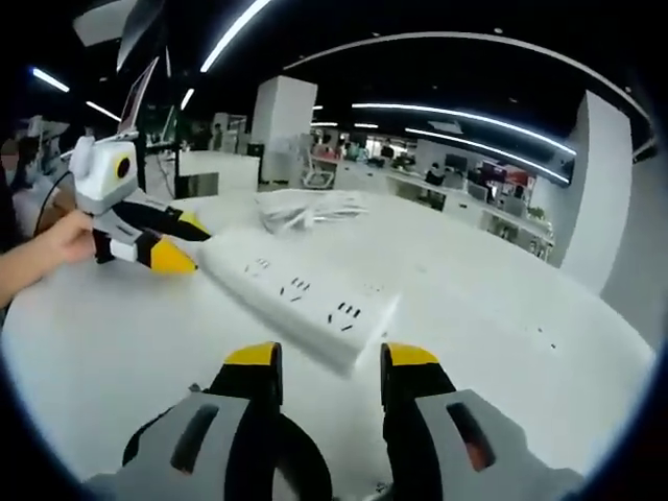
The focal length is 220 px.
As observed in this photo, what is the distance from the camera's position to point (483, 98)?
2.34 m

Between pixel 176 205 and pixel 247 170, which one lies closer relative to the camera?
pixel 176 205

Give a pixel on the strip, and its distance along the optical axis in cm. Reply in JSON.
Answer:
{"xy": [297, 292], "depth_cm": 17.4}

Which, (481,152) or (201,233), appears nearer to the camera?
(201,233)

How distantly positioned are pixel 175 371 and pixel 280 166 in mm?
4449

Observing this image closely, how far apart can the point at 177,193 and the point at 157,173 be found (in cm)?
24.7

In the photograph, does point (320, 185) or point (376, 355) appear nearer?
point (376, 355)

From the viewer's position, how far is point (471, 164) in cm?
376.7

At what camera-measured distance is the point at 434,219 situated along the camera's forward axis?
66.5cm

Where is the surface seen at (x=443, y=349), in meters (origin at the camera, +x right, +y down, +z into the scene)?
(0.101, 0.090, 0.168)

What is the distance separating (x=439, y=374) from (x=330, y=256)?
0.24 m

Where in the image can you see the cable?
(308, 209)

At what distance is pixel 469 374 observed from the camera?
14.1 centimetres

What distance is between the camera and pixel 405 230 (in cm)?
48.2

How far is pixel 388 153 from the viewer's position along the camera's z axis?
14.017ft

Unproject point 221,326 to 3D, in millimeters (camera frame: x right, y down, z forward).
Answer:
(-88, 61, 155)

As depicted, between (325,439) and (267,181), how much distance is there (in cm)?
444.1

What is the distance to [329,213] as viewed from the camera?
15.94 inches

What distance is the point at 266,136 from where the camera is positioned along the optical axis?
12.440ft
